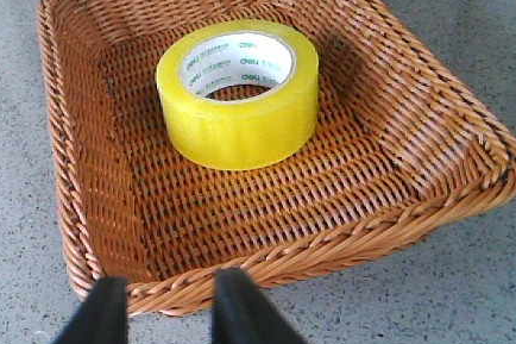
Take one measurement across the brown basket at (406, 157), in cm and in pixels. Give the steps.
Physical size ≈ 23.5 cm
Edge pixels: (57, 167), (433, 57)
Size in pixels = sqrt((433 - 57)^2 + (167 - 57)^2) = 392 px
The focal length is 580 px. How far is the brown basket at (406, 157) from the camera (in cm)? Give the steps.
Depth = focal length * physical size / size in pixels = 580 * 23.5 / 392 = 34.8 cm
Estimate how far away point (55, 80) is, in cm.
40.6
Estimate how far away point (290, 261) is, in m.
0.271
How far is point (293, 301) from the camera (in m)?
0.331
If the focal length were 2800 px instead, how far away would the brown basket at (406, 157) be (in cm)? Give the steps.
Depth = focal length * physical size / size in pixels = 2800 * 23.5 / 392 = 167.9 cm
